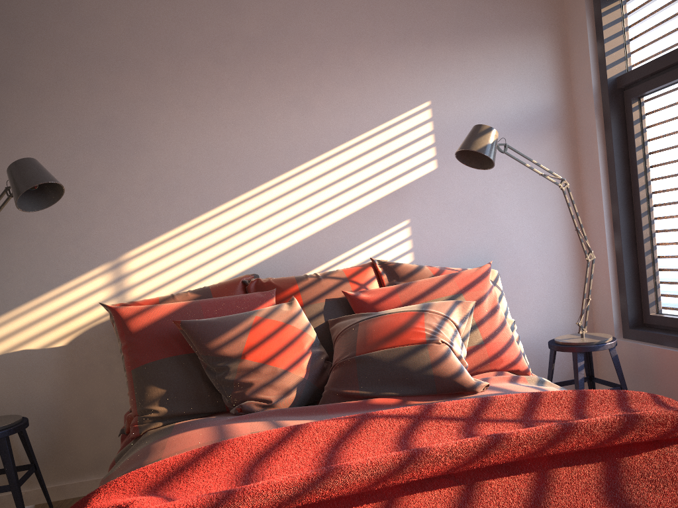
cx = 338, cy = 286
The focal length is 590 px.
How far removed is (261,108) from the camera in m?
3.10

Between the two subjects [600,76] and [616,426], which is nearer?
[616,426]

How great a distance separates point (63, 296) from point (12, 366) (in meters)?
0.43

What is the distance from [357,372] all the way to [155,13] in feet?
7.01

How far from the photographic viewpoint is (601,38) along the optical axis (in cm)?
320

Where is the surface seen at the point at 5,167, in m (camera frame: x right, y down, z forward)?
(-1.64, -0.58, 2.89)

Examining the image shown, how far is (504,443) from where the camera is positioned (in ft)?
4.15

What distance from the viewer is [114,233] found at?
2.99m

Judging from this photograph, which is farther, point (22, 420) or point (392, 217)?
point (392, 217)

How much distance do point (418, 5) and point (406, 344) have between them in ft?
6.77

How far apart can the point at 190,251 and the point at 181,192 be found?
31 centimetres

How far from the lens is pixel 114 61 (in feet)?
9.72

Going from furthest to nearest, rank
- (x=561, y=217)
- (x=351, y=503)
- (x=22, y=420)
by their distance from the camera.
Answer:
(x=561, y=217) → (x=22, y=420) → (x=351, y=503)

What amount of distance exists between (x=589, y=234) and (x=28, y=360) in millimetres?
3145

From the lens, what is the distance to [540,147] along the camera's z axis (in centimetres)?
341

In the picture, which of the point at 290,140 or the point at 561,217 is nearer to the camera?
the point at 290,140

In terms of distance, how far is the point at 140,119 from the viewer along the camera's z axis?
300 centimetres

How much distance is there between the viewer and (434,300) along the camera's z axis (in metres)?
2.66

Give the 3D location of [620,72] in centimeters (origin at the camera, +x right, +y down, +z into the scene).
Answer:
(154, -117, 321)

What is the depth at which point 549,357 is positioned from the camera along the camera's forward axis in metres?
3.47

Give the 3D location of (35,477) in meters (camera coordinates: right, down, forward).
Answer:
(-1.54, 0.97, 2.96)

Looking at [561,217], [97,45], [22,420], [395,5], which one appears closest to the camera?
[22,420]

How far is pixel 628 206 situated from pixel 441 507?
2.62m
